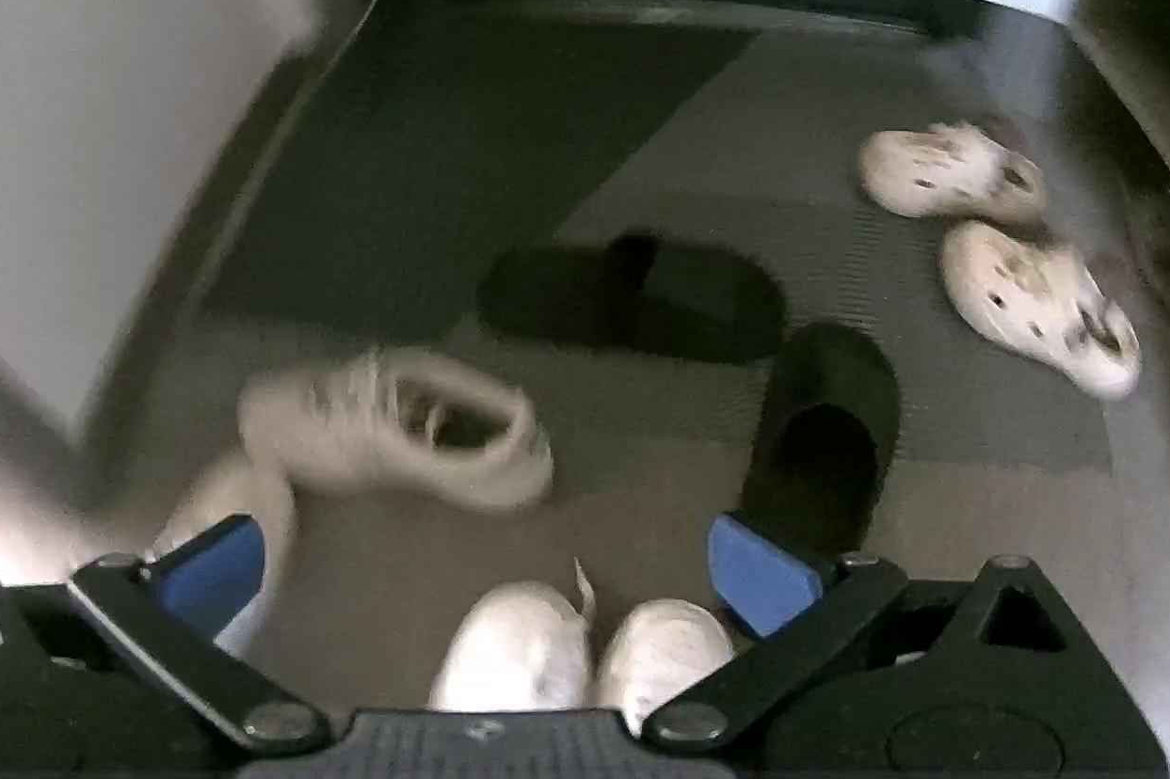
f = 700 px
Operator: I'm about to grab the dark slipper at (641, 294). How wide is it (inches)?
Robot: 4.3
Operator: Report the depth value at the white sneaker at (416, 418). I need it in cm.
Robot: 55.0
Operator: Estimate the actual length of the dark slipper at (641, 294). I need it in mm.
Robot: 290
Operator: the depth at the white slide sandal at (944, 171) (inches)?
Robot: 24.7
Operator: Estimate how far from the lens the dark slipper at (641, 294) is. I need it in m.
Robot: 0.583
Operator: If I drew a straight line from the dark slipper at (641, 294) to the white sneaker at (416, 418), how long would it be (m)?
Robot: 0.215
